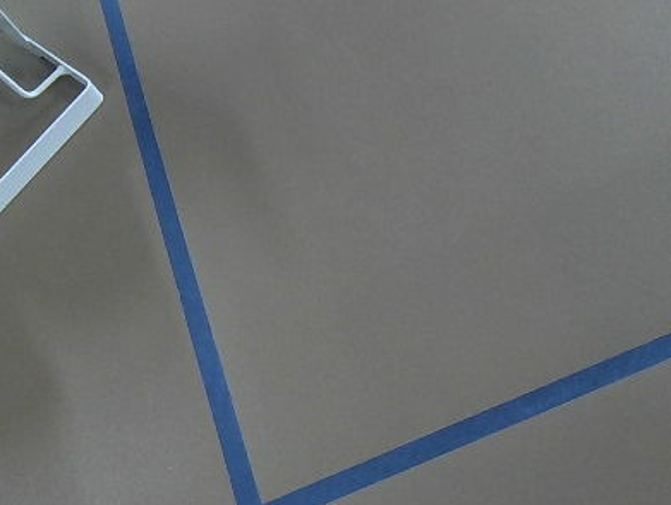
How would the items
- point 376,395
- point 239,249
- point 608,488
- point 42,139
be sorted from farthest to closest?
point 42,139 → point 239,249 → point 376,395 → point 608,488

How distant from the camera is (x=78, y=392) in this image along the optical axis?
37.6 centimetres

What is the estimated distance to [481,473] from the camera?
317mm

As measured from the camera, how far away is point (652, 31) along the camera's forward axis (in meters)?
0.38

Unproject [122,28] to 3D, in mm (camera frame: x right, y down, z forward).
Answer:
(-118, -125, 460)

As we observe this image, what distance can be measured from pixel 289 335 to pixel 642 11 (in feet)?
0.77

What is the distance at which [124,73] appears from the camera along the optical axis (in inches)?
17.56

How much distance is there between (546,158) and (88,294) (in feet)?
0.75

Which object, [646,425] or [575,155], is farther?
[575,155]

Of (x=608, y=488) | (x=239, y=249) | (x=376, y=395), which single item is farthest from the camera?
(x=239, y=249)

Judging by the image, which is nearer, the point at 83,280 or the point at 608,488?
the point at 608,488

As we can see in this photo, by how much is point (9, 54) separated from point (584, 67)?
1.034 ft

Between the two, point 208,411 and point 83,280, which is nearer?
point 208,411

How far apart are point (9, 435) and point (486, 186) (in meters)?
0.24

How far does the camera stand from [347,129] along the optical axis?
398 millimetres

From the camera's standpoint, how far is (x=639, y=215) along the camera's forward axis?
343mm

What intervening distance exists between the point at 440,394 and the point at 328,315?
0.06 metres

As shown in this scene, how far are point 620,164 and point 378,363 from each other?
0.467ft

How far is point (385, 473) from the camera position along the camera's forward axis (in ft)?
1.07

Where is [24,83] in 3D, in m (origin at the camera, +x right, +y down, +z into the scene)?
(-0.169, -0.092, 0.455)

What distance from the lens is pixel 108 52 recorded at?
45.5 centimetres

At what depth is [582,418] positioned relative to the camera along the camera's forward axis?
31.6cm

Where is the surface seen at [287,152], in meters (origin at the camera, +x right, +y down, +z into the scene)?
(-0.023, -0.050, 0.401)
